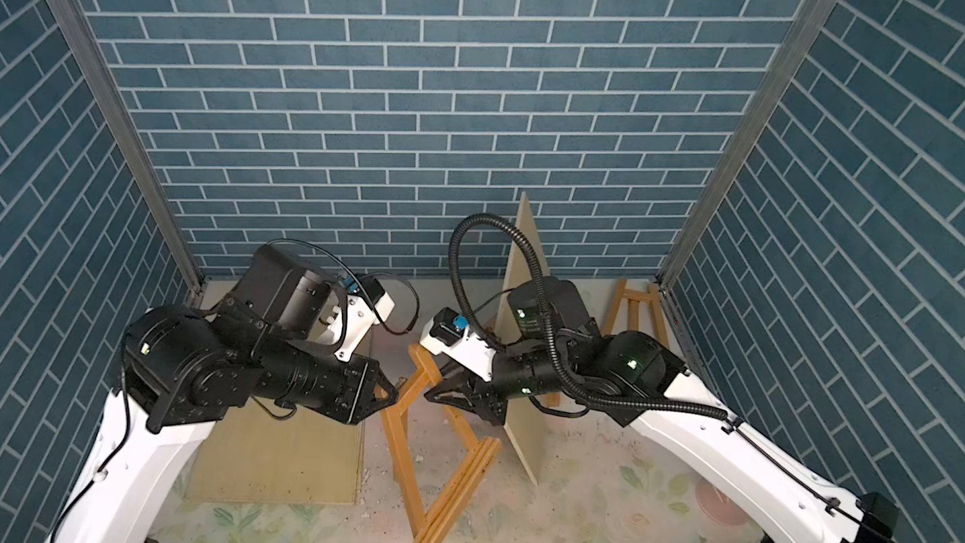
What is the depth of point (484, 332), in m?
0.548
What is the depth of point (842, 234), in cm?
76.5
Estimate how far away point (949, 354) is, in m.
0.611
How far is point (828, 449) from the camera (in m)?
0.789
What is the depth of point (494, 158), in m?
1.014
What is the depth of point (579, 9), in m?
0.804
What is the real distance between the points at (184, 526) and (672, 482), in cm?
87.8
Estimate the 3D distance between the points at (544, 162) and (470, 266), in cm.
31.2
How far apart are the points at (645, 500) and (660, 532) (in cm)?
5.6
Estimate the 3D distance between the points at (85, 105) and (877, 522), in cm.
119.5
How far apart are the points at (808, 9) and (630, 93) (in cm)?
27.4
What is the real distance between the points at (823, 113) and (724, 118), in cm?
17.7
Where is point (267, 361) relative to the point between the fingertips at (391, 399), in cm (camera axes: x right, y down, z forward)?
-9.7, -5.5, -14.8
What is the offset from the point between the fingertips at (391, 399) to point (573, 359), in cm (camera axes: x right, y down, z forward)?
18.5, -5.1, -6.8
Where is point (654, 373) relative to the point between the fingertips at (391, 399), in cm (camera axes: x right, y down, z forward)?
25.1, -3.9, -9.8
